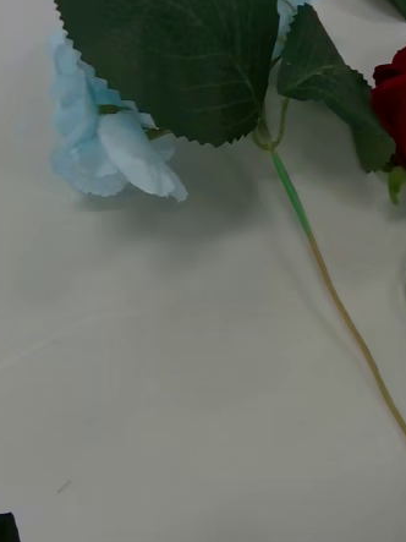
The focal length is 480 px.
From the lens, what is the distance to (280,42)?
22.9 centimetres

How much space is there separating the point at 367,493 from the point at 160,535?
0.333 feet

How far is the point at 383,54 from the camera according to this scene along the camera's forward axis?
0.28m

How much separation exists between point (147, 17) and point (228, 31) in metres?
0.03

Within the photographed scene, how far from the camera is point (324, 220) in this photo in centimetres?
25.3

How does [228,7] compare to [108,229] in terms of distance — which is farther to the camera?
[108,229]

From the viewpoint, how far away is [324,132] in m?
0.26

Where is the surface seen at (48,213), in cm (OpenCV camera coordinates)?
(-7.3, -2.7, 23.2)

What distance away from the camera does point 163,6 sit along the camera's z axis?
0.17 meters

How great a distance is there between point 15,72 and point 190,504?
22.3 centimetres

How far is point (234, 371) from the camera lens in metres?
0.23

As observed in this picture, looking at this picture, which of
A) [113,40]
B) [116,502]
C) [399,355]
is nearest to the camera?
[113,40]

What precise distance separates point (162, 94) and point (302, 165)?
0.356 ft

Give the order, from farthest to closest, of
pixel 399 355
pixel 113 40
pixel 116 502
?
pixel 399 355
pixel 116 502
pixel 113 40

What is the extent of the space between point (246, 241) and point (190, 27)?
102 mm

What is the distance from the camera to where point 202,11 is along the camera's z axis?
18.1 centimetres

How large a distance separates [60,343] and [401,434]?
174 mm

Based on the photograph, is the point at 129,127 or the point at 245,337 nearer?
the point at 129,127

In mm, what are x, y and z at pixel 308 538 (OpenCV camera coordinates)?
(50, 127, 218)

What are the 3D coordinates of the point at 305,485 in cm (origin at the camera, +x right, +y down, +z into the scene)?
(4.9, 10.3, 22.3)

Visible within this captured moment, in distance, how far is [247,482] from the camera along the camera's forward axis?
0.22 meters

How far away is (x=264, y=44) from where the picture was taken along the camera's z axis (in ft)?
0.67
